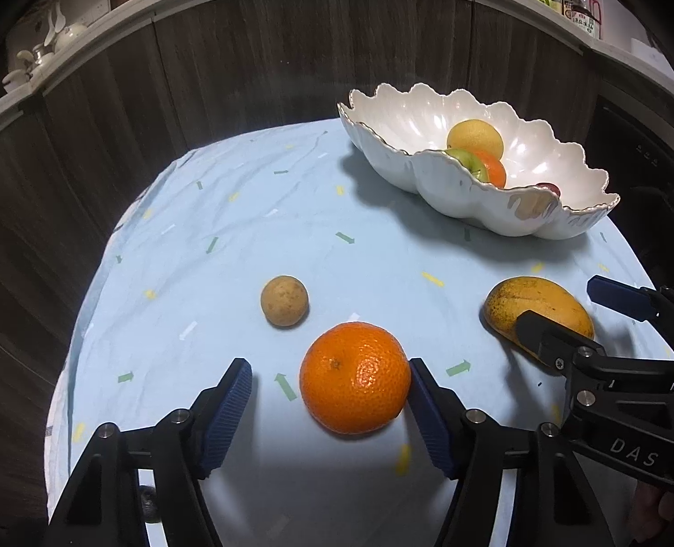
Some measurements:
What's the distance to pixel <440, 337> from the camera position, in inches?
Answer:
around 5.5 inches
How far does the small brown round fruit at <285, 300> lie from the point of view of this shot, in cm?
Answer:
around 13.7 centimeters
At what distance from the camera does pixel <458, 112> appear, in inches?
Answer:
around 11.7 inches
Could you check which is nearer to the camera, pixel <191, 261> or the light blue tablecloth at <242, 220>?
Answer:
pixel <191, 261>
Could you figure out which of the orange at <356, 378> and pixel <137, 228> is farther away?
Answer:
pixel <137, 228>
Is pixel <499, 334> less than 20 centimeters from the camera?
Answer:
yes
